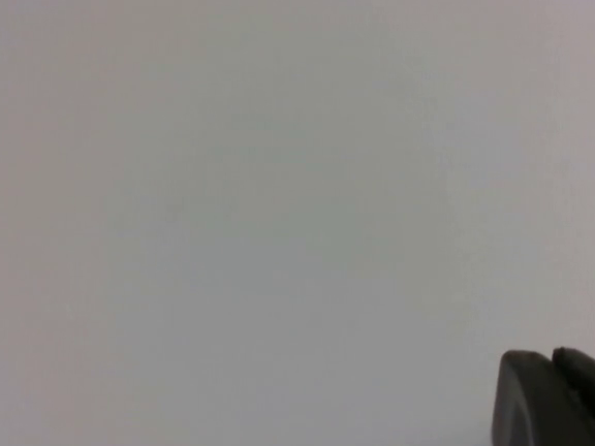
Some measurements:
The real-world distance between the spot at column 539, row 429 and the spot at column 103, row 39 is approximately 14 in.
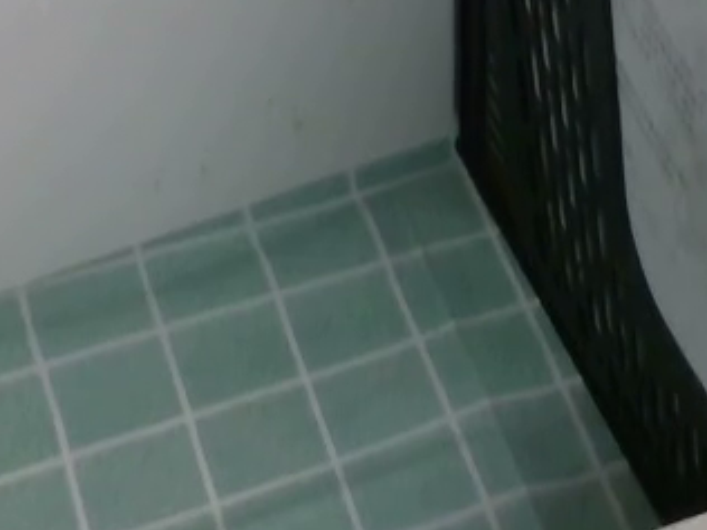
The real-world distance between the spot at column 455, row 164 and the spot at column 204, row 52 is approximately 5 in.
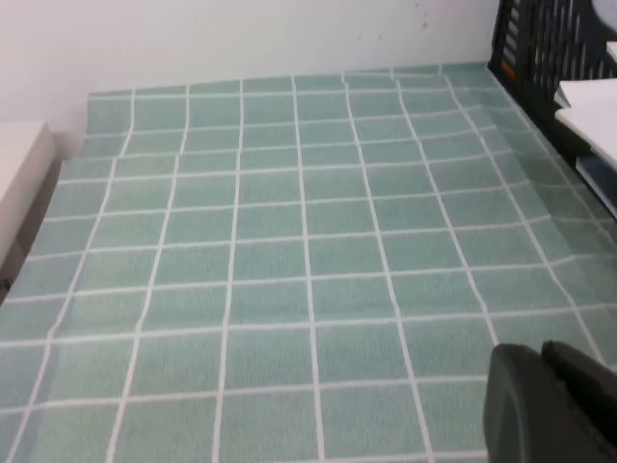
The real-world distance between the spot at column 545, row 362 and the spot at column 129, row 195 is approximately 15 in.
